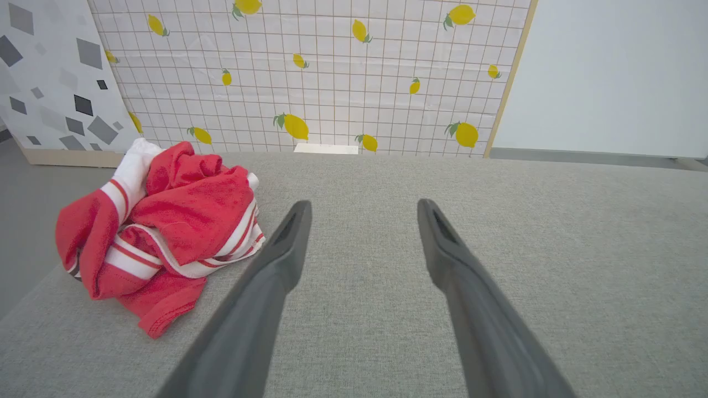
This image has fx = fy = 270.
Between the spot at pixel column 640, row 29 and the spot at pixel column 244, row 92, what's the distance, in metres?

1.382 m

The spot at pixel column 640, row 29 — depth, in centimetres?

88.2 cm

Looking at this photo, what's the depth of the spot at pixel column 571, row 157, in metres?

1.170 m

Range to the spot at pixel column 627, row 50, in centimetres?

92.4 cm

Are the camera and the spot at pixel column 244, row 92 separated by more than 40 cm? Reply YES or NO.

YES

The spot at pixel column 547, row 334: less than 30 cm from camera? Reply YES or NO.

YES

